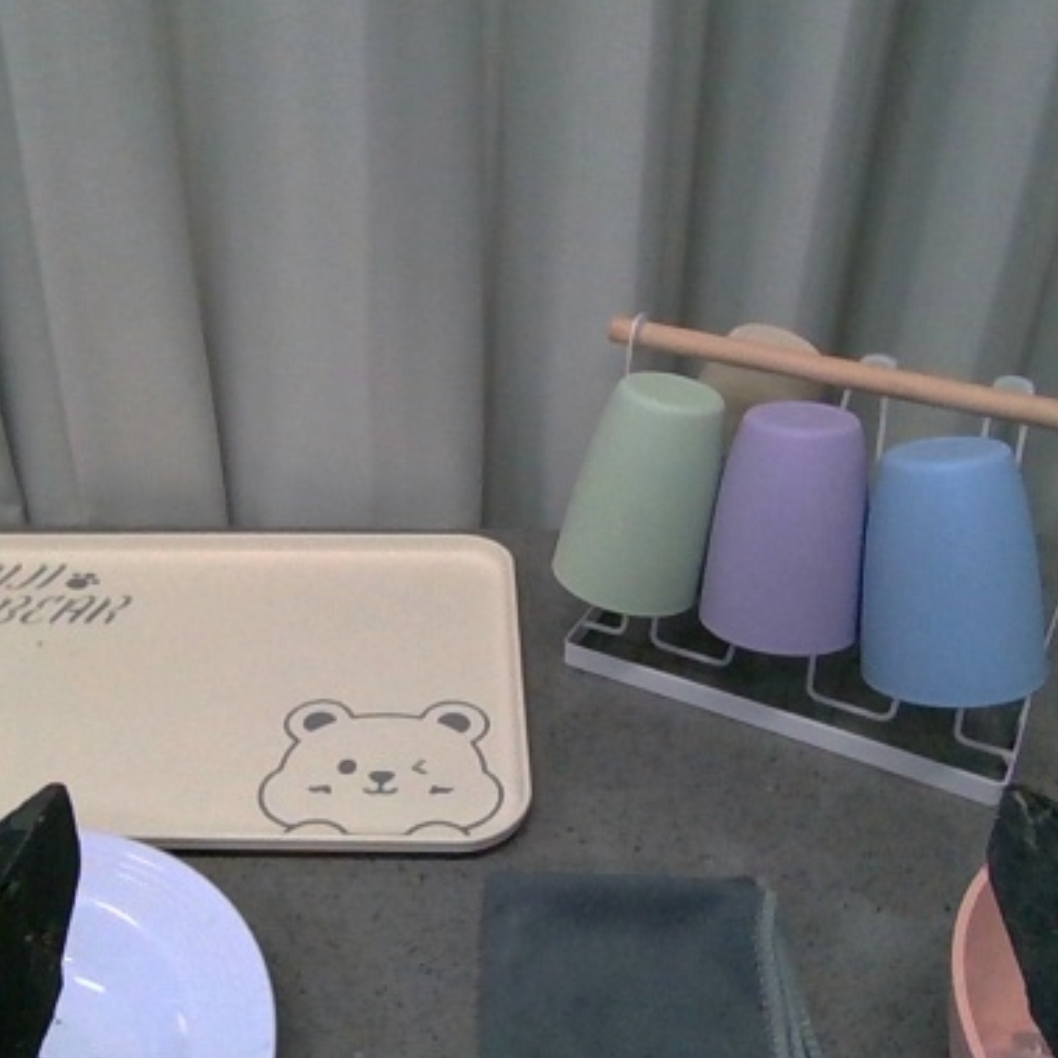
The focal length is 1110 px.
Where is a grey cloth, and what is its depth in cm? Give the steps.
Location: (652, 1053)
Opposite edges: (479, 1026), (810, 1034)
Apparent span = √((810 - 479)² + (1034 - 1026)²) = 331 px
True span ≈ 12.2 cm
Distance from the camera = focal length × true span / apparent span = 1110 × 12.2 / 331 = 40.9 cm
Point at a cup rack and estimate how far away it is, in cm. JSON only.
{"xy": [814, 703], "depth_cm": 57.8}
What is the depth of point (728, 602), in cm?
53.7
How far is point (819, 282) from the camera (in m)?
0.68
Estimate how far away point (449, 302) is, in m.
0.69
